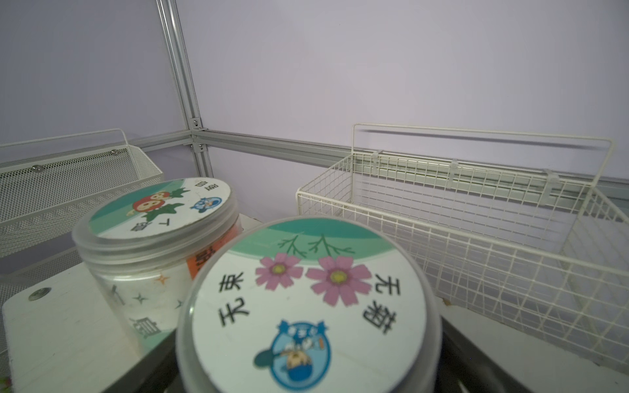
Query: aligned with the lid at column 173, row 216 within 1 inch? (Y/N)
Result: N
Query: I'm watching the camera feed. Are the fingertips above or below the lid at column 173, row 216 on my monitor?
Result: The fingertips appear below the lid at column 173, row 216 in the photo.
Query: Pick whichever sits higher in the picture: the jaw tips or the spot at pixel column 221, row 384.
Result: In the picture, the jaw tips appear higher than the spot at pixel column 221, row 384.
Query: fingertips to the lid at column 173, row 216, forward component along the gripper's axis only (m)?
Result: It's 0.040 meters.
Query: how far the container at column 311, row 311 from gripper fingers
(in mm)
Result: About 32 millimeters straight-line.
